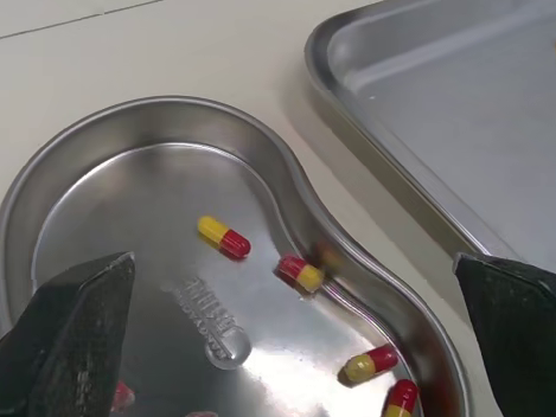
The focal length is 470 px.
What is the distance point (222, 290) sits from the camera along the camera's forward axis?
168 mm

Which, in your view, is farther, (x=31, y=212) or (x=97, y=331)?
(x=31, y=212)

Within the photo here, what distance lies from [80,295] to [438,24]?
25.9cm

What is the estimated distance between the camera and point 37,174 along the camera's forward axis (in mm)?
165

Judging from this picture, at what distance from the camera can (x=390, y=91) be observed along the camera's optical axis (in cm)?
24.4

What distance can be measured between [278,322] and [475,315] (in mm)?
81

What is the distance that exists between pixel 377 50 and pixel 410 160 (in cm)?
9.2

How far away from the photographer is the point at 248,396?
0.484 feet

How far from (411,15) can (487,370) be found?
0.702ft

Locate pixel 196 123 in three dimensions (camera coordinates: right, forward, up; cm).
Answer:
(-3.3, 19.0, 3.4)

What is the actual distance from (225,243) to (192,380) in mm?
50

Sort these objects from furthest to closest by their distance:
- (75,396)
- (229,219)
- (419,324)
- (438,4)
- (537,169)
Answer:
(438,4) → (537,169) → (229,219) → (419,324) → (75,396)

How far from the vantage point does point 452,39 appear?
0.910 ft

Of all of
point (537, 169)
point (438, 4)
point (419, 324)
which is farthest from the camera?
point (438, 4)

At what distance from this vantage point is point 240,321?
162 millimetres

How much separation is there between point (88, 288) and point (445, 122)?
20.5 centimetres

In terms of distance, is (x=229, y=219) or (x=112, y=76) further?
(x=112, y=76)

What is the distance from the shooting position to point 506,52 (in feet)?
0.921

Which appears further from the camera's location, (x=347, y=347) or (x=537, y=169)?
(x=537, y=169)

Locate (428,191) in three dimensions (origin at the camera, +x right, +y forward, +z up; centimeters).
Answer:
(5.6, 17.5, 0.6)

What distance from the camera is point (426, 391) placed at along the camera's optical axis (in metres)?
0.148

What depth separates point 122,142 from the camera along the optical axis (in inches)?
7.35

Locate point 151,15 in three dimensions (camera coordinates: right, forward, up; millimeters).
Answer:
(-72, 266, 110)
